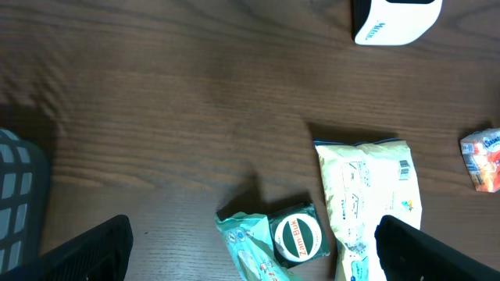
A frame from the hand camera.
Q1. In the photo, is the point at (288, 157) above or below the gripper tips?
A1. above

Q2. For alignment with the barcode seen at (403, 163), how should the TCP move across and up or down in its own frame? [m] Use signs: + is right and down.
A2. 0.177, 0.081

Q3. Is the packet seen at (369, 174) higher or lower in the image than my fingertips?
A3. higher

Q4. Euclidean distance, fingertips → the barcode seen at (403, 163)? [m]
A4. 0.267

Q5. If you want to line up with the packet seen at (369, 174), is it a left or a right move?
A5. right

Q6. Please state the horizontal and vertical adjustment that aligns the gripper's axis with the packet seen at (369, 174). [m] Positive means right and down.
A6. 0.128, 0.082

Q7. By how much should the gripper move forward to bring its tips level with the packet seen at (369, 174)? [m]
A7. 0.161

